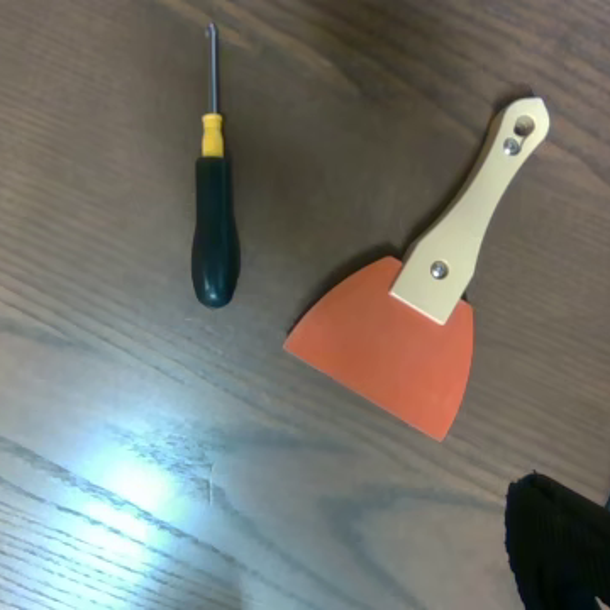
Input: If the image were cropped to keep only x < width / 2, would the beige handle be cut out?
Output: Yes.
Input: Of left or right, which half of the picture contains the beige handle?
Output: Right.
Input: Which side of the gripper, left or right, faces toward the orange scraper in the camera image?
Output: Right.
